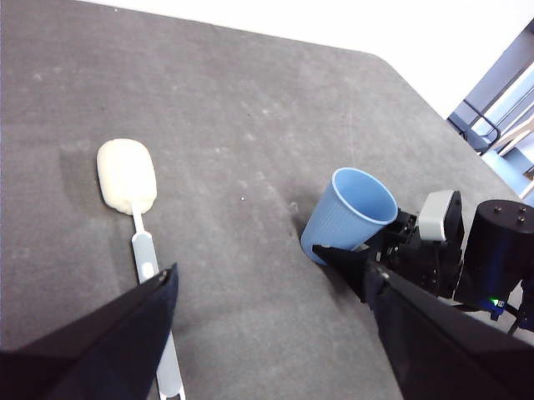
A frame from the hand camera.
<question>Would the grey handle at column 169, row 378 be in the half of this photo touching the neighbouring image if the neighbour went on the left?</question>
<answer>yes</answer>
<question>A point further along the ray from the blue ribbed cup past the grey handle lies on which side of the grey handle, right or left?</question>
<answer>left</answer>
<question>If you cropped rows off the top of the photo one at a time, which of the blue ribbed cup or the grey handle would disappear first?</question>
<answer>the blue ribbed cup</answer>
